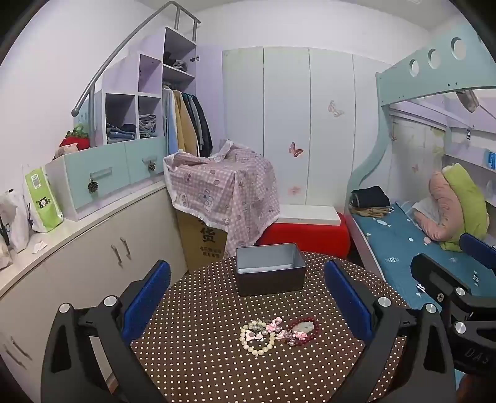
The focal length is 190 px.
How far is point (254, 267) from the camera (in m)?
0.465
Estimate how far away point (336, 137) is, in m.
1.424
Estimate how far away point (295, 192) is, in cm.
168.9
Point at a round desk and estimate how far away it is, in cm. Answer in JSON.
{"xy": [217, 366], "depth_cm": 22.5}
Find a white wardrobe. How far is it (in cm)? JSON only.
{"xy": [288, 124], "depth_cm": 148.2}
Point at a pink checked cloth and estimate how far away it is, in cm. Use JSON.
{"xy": [223, 189], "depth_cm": 97.6}
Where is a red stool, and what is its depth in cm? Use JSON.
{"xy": [304, 239], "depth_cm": 145.4}
